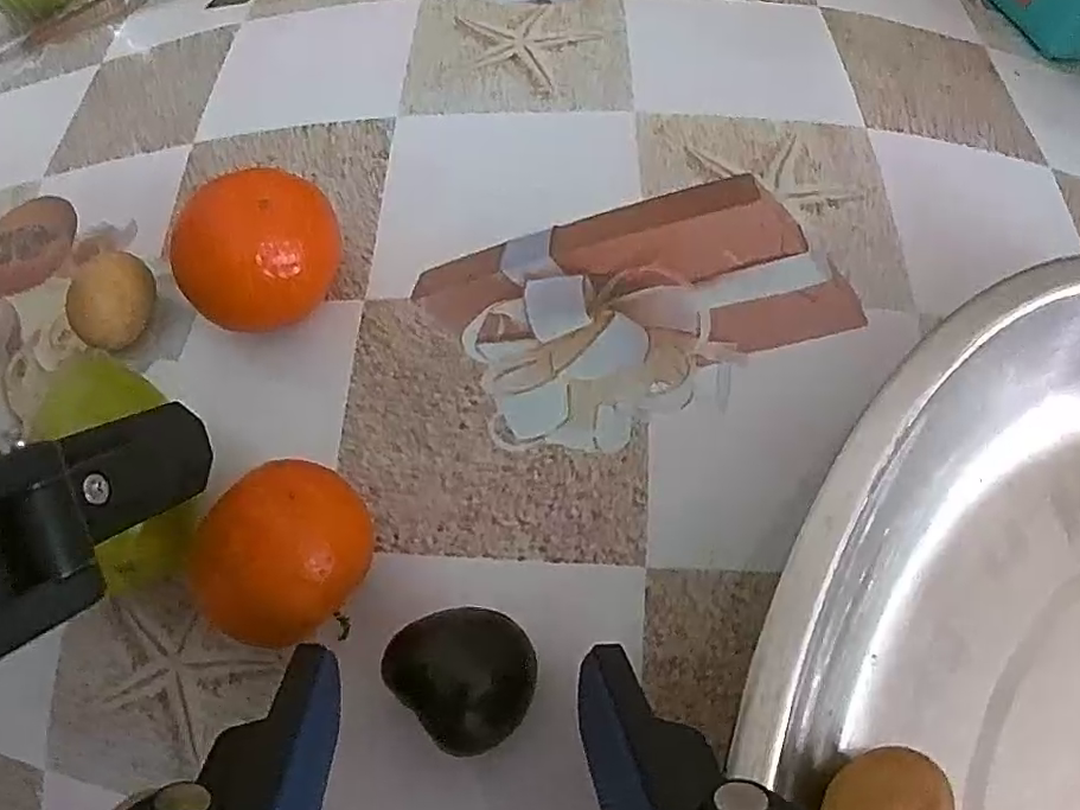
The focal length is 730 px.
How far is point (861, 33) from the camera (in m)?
0.174
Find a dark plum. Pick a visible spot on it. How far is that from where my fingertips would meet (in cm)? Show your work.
Where the fingertips would meet: pixel (458, 678), depth ≈ 12.9 cm
Dark plum: pixel (459, 678), depth ≈ 11.9 cm
Forward = object depth − fingertip depth = 11.9 − 12.9 = -1.0 cm
Right of the fingertips ≈ 0.0 cm
Down from the fingertips ≈ -0.3 cm
Straight-line distance = √(forward² + right² + down²) = √((-1.0)² + 0.0² + (-0.3)²) = 1.0 cm
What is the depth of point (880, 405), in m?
0.108
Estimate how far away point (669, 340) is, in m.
0.152
